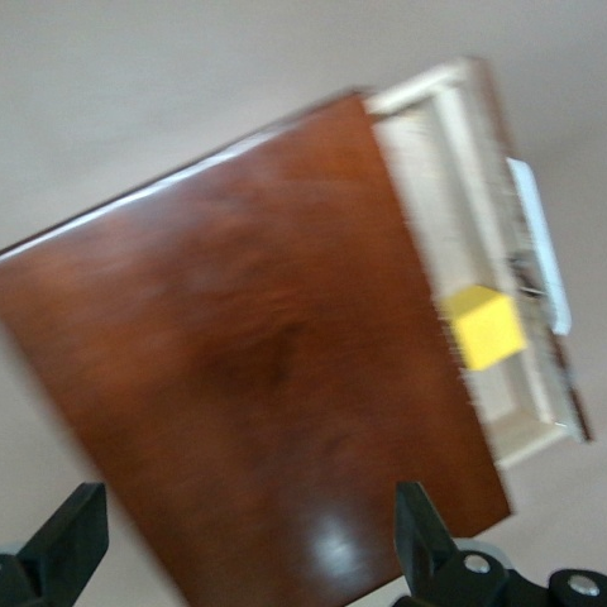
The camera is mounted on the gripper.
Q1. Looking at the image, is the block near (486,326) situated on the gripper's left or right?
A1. Right.

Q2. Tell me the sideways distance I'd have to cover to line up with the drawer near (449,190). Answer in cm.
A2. 14.2 centimetres right.

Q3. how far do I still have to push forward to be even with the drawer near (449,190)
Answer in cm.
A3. 23.4 centimetres.

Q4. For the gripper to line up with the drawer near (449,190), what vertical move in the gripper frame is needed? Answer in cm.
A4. 13.6 centimetres up.

